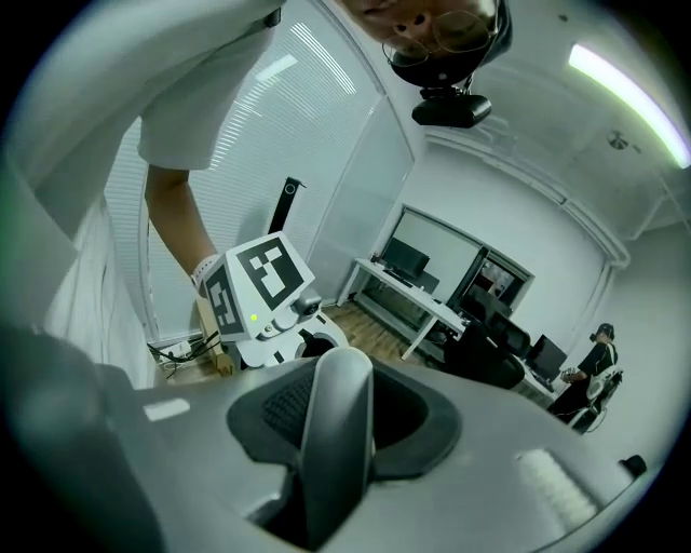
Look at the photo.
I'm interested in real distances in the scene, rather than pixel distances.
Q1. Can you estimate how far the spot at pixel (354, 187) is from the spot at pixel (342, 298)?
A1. Straight line: 5.0 ft.

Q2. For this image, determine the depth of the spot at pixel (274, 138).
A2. About 2.3 ft from the camera.

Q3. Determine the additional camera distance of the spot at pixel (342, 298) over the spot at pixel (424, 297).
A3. Looks like 1.5 ft.

